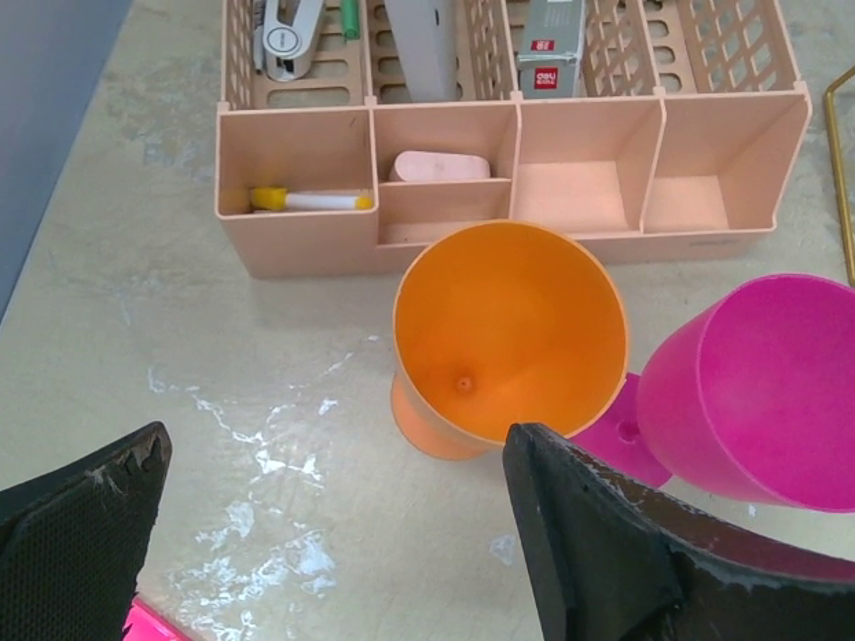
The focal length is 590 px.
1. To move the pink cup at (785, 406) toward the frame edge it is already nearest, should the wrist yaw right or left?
Left.
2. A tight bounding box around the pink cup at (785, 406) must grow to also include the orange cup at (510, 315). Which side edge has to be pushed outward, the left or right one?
Left.
